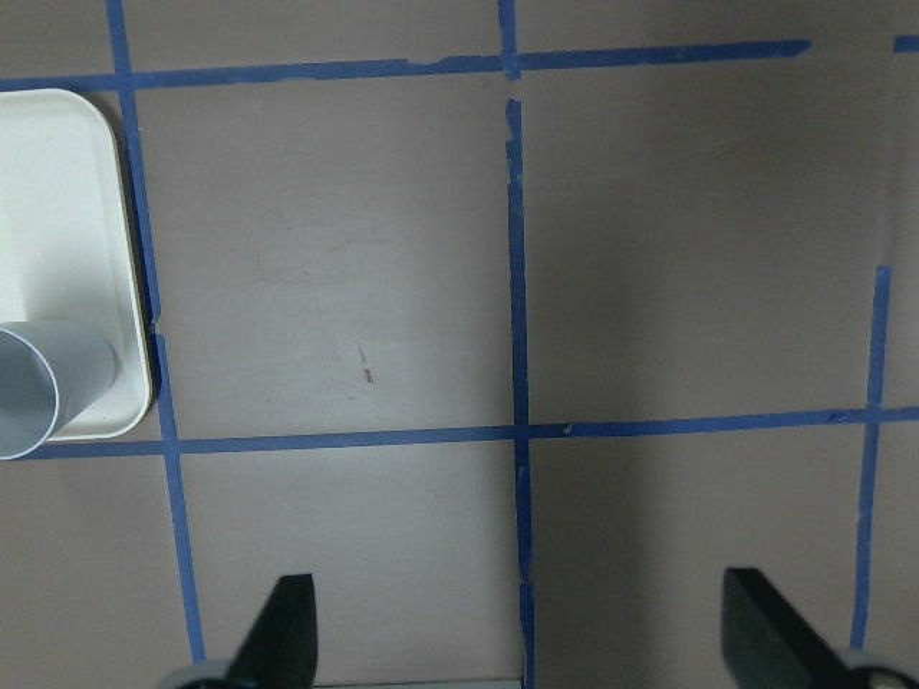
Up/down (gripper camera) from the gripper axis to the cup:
up
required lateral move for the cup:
left
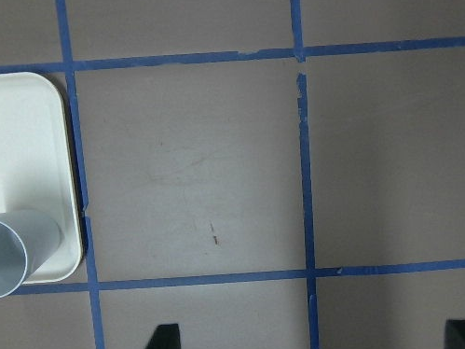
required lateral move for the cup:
left
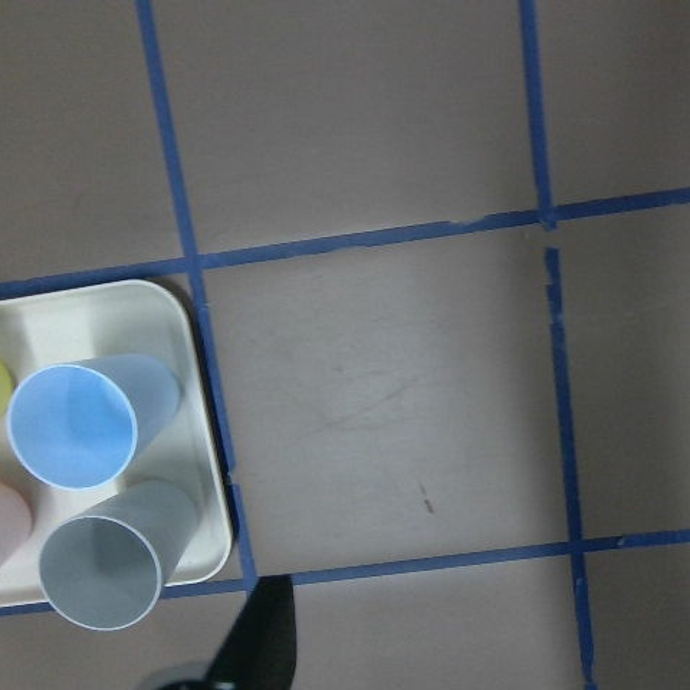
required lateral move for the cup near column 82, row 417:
left
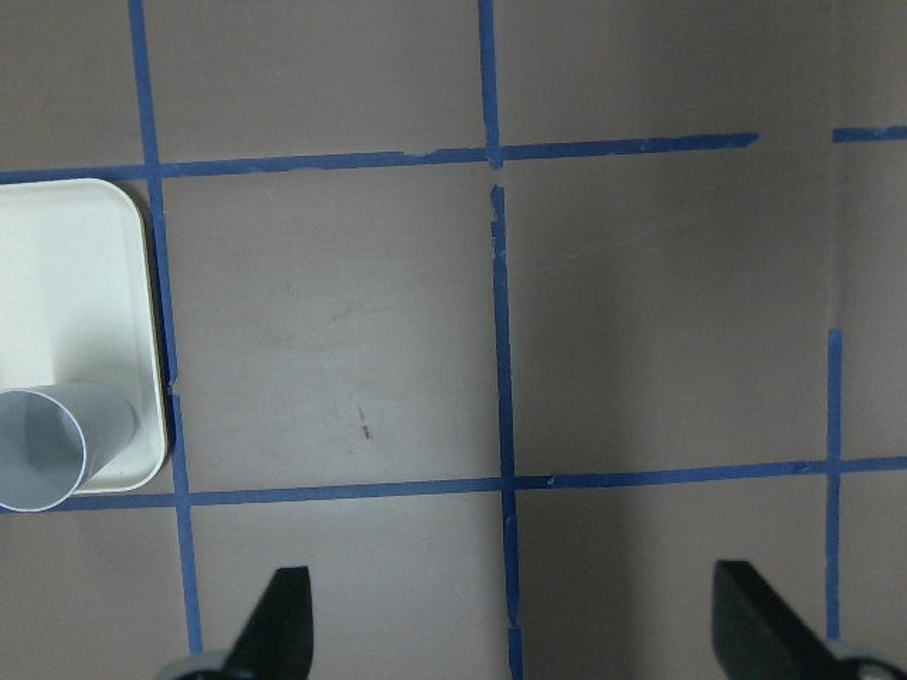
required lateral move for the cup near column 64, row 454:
left
